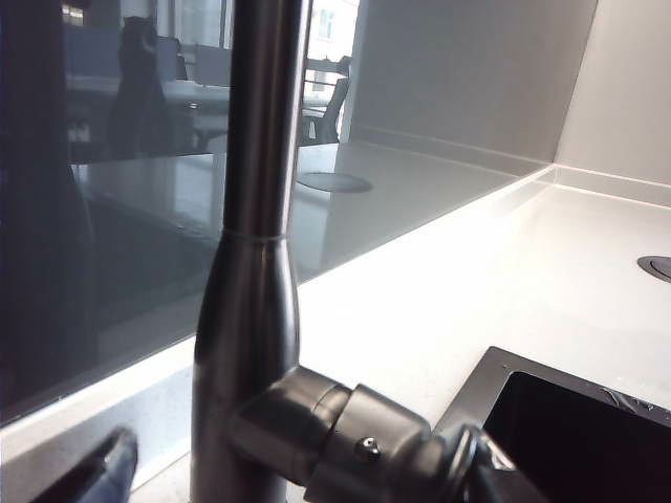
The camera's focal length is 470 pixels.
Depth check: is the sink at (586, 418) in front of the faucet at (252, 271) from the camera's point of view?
Nope

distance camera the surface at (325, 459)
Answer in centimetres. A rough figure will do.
Roughly 15 cm

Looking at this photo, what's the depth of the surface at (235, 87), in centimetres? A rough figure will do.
Roughly 15 cm

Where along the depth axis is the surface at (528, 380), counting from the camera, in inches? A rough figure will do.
Roughly 14 in

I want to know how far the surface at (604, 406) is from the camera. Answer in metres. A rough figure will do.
Roughly 0.34 m

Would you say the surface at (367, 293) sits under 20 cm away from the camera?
Nope

